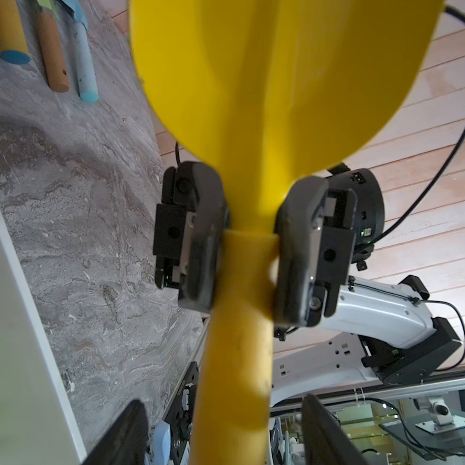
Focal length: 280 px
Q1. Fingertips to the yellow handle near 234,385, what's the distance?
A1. around 0.5 inches

